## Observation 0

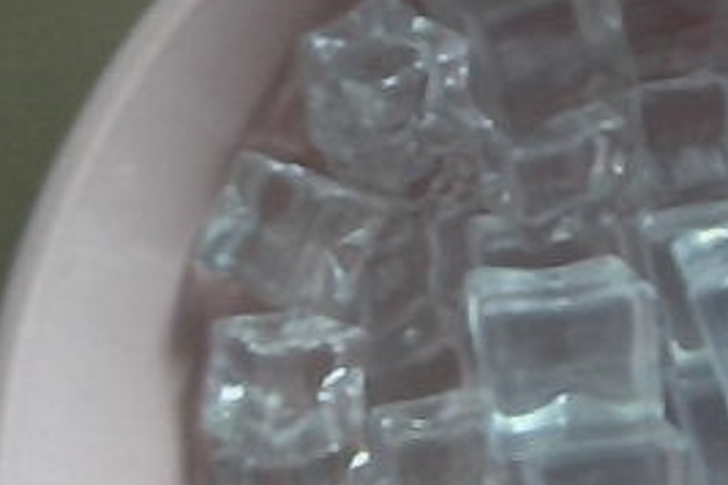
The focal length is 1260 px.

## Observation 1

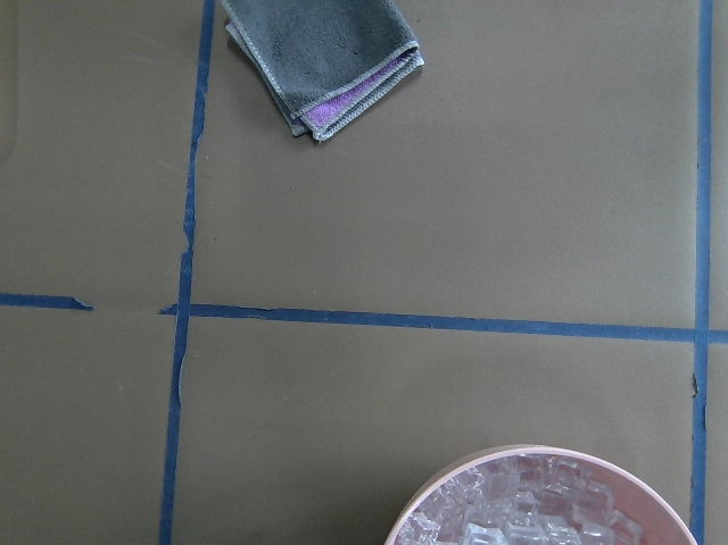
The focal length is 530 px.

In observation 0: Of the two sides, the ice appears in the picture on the right.
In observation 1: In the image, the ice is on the right.
